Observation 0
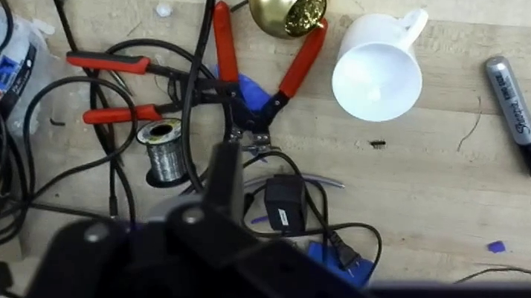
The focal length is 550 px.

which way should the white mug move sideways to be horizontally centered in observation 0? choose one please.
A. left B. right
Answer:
A
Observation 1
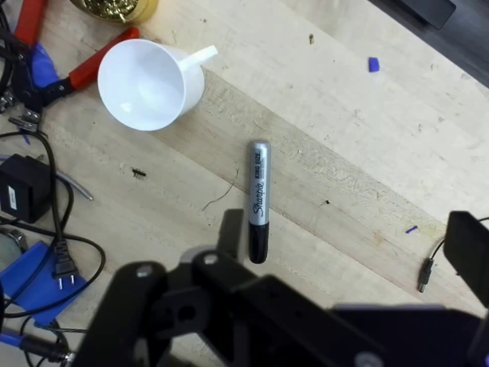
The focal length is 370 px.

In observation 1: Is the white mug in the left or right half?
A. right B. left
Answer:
B
